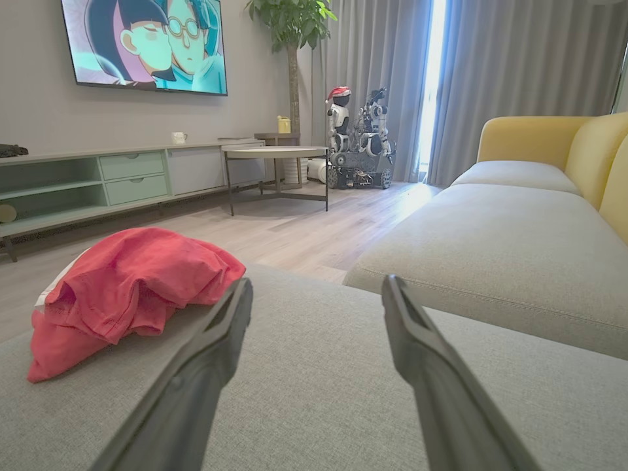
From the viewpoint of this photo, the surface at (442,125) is 3.5 m away.
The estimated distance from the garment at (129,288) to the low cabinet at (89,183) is 1.9 m.
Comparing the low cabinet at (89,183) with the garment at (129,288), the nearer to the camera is the garment.
